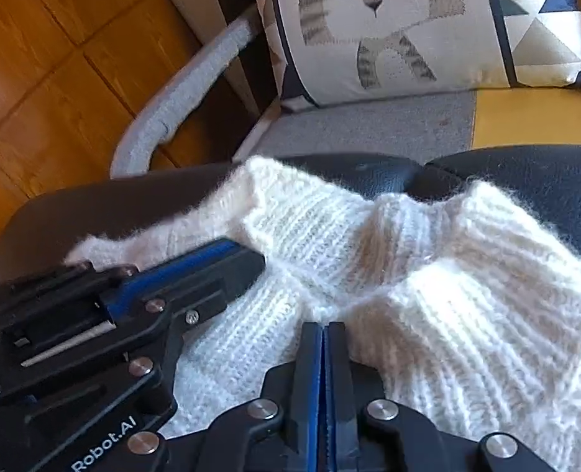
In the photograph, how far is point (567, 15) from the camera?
321 mm

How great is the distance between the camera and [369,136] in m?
0.513

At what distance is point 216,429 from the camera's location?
7.2cm

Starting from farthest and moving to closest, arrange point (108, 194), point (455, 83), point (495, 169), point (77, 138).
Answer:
point (77, 138) > point (455, 83) > point (108, 194) > point (495, 169)

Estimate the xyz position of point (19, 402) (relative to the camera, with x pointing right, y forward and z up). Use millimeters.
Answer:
(-78, 81, -47)

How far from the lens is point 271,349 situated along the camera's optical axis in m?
0.125

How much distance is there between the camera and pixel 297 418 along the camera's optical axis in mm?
76

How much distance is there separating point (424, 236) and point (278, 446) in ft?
0.262

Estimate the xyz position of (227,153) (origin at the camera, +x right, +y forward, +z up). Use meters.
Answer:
(-0.215, 1.258, 0.274)

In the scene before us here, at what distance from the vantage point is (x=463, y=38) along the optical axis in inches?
15.77

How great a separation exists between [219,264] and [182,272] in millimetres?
14

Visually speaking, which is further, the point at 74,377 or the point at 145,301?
the point at 145,301

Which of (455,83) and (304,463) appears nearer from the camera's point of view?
(304,463)

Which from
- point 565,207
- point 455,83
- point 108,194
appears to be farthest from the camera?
point 455,83

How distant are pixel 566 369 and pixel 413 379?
0.040 metres

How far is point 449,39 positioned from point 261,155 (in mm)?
356

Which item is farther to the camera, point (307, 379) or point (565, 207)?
point (565, 207)

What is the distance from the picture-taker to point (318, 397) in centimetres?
8.8

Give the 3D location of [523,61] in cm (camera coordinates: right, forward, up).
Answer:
(28.7, 37.9, 22.0)

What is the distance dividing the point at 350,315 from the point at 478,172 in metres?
0.087

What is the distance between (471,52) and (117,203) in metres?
0.444

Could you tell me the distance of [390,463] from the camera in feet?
0.212

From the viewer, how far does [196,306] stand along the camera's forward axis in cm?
12.5
